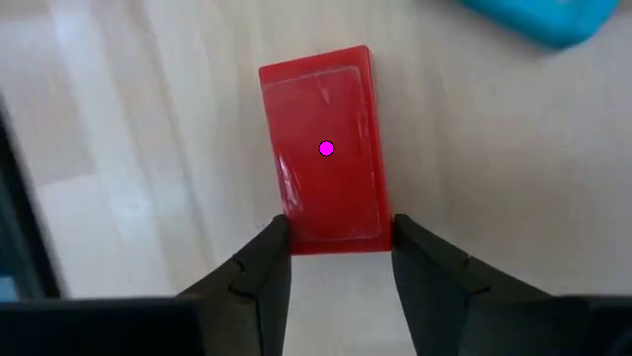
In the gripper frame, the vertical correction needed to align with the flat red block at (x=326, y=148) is 3.1 centimetres up.
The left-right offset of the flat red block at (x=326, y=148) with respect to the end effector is 0.7 centimetres to the left.
